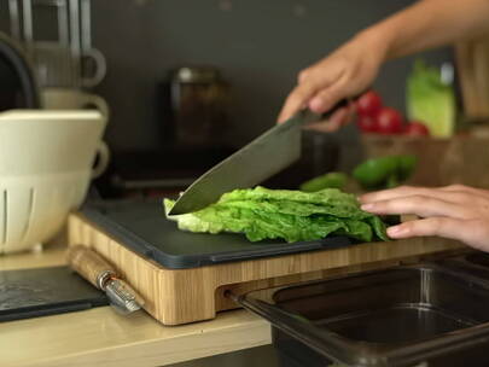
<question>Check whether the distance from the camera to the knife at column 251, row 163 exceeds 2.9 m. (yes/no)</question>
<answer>No</answer>
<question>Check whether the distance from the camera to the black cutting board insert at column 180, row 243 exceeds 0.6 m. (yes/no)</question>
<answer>Yes</answer>
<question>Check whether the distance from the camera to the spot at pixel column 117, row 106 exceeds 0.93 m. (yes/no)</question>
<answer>Yes</answer>
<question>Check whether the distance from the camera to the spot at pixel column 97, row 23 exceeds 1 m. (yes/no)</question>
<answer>Yes</answer>
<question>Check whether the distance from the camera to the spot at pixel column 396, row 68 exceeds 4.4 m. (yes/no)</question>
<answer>No</answer>
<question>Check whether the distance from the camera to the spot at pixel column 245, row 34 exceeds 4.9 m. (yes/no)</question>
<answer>No</answer>
